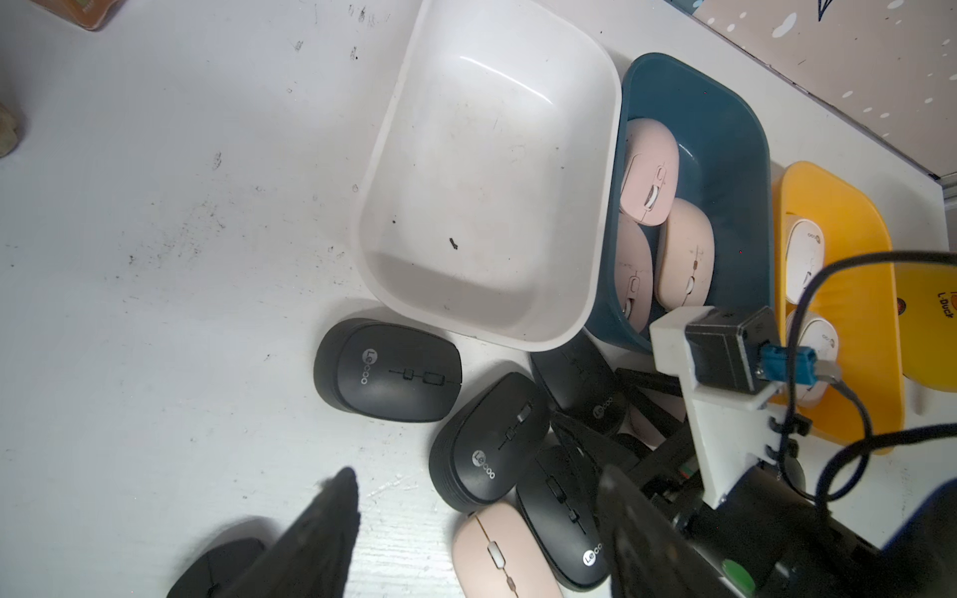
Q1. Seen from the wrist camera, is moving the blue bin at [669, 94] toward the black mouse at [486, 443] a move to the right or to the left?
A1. left

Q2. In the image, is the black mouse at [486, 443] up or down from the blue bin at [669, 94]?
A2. down

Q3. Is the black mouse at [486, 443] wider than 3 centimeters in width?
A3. yes

